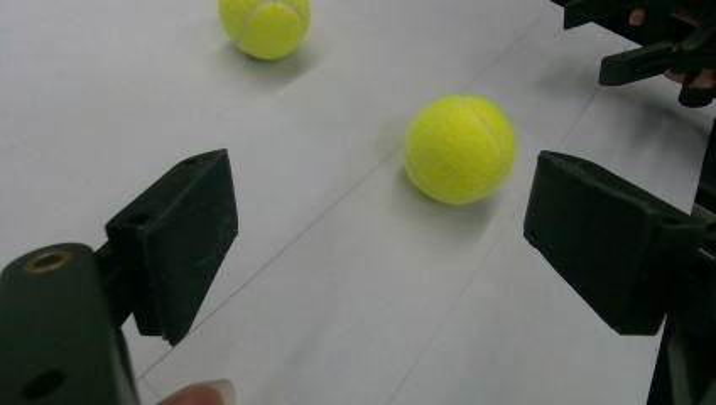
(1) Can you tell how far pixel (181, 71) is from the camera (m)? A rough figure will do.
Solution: 0.27 metres
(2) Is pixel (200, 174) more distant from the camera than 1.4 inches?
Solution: yes
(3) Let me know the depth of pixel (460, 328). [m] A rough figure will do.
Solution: 0.20 metres
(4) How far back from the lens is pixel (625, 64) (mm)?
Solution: 261 millimetres
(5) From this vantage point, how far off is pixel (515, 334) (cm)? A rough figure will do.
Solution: 20 centimetres
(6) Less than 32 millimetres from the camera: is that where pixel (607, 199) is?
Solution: no
